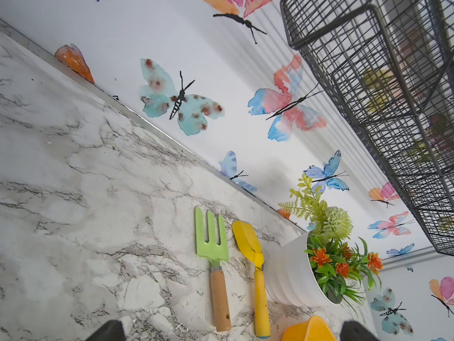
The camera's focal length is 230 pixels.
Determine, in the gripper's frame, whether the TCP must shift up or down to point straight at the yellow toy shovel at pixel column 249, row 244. down
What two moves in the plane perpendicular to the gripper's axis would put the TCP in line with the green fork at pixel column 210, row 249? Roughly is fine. left: 1 in, down: 6 in
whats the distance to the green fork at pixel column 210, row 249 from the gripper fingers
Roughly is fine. 12 in
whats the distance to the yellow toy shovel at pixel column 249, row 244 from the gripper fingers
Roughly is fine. 14 in
